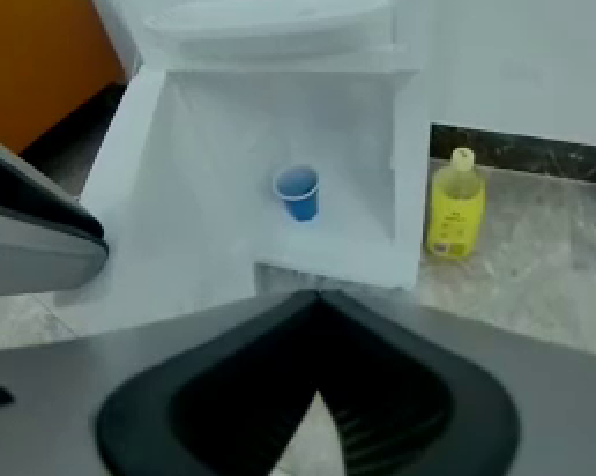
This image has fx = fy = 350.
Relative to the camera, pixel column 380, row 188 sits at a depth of 0.582 metres.
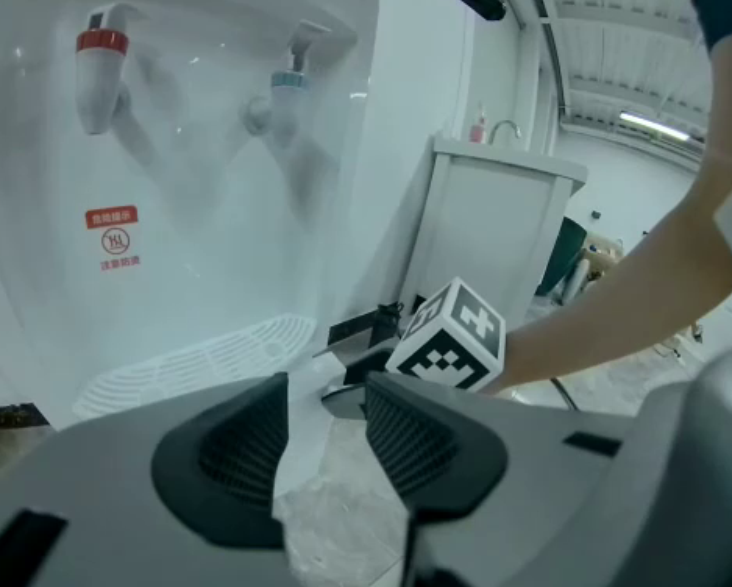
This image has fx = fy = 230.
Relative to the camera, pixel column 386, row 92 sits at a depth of 0.513 metres.
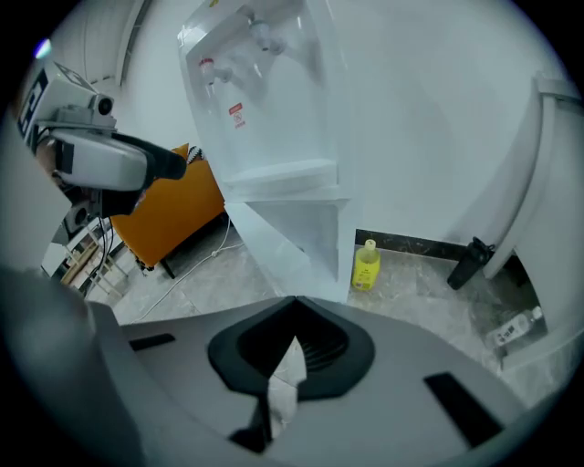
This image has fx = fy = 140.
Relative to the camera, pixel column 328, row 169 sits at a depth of 0.179 metres.
